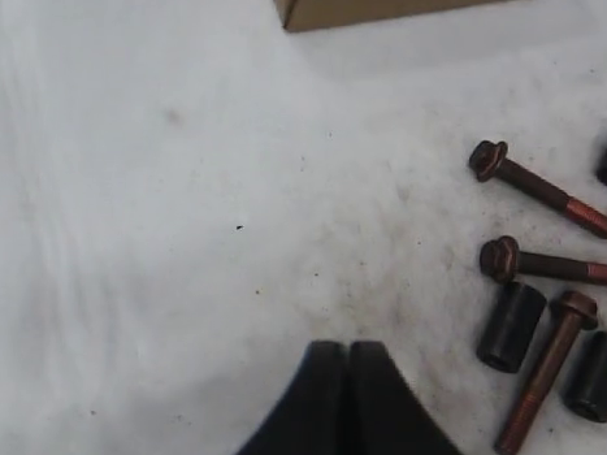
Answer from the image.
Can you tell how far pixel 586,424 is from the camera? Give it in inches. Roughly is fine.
Looks like 10 in.

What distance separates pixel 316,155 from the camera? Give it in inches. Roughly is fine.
Estimated at 11 in.

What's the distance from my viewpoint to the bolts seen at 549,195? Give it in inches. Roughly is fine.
It's roughly 11 in from the lens.

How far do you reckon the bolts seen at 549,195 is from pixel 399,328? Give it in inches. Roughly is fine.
About 4 in apart.

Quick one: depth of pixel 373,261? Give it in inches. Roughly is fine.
The camera is 10 in from pixel 373,261.

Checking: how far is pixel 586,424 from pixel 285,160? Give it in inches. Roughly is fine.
Looks like 6 in.

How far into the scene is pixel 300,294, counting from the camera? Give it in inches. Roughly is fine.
It's roughly 10 in from the lens.

